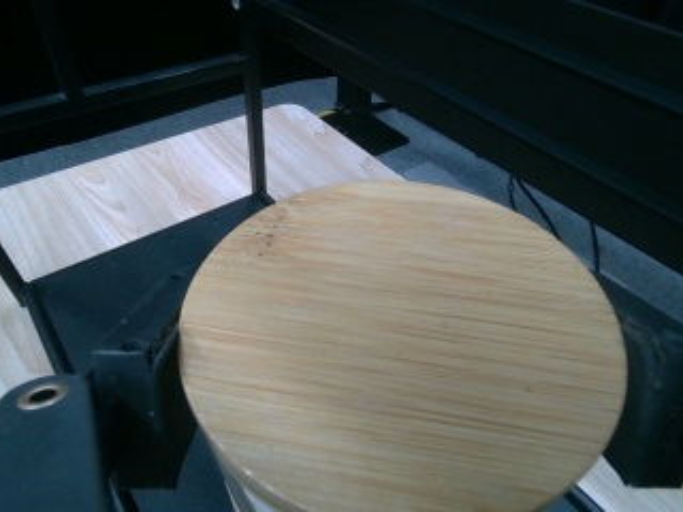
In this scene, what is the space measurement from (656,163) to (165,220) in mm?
358

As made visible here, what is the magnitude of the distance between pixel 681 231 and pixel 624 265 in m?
1.380

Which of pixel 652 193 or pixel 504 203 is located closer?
pixel 652 193

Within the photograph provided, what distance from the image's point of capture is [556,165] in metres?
0.176

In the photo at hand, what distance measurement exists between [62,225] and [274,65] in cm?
134.1

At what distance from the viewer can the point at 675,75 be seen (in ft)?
0.444

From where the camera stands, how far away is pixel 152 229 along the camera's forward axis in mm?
393

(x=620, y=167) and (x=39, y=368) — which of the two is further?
(x=39, y=368)

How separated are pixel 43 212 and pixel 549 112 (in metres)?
0.404

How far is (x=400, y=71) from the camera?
0.704 ft

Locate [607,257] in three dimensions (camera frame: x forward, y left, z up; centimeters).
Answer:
(136.5, -77.6, -0.3)

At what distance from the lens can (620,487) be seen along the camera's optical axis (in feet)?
0.888

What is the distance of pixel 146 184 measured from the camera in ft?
1.421

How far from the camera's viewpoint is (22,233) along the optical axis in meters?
0.376

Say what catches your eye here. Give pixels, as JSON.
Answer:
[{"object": "lid", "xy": [404, 342]}]

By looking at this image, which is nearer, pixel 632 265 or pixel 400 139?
pixel 632 265

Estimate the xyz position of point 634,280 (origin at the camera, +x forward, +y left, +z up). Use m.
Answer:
(1.302, -0.818, -0.069)

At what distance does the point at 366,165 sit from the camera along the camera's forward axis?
0.484 metres
